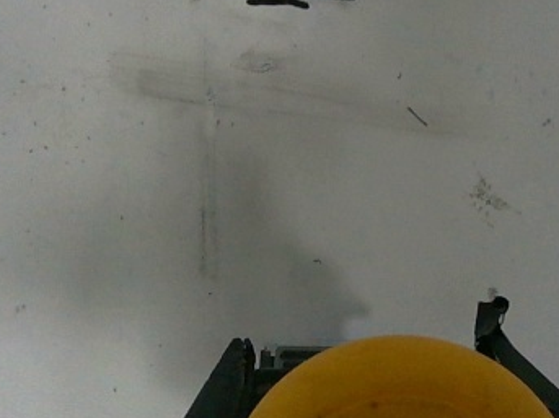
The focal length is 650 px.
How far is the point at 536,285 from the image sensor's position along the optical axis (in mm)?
157

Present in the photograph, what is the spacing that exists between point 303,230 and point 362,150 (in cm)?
2.4

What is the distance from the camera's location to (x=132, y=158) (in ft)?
0.500

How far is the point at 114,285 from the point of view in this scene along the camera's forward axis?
0.150 meters

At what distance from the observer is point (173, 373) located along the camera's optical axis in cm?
14.9

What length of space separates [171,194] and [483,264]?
0.250ft

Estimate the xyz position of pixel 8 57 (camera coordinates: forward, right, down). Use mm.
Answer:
(152, -64, -36)

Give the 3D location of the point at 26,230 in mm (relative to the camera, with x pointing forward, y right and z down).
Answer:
(150, -58, 5)

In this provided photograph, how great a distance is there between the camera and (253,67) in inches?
6.16

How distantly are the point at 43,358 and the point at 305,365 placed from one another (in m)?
0.096

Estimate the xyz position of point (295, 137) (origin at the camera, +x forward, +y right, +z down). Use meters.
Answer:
(0.156, 0.004, -0.017)

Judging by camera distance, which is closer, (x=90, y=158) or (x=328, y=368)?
(x=328, y=368)

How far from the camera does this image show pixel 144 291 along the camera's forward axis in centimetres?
15.0

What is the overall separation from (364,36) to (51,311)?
0.099 metres

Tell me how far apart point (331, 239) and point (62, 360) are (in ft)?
0.221

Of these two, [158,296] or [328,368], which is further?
[158,296]

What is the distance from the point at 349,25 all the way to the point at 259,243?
0.190ft

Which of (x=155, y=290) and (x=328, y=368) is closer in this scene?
(x=328, y=368)

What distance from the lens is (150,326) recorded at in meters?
0.150

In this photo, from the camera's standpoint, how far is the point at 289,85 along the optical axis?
15.7 cm

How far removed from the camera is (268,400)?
7.1 centimetres
